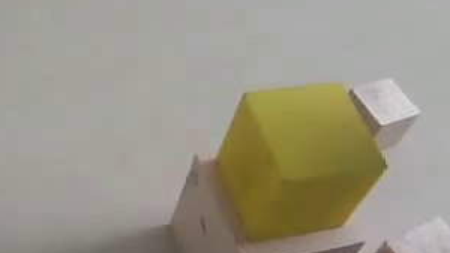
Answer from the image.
Does the yellow cube located at 299,157 have to shift right or left so it's in the horizontal middle of the photo?
left

I'm curious, is the yellow cube located at 299,157 narrower than 18cm?
yes

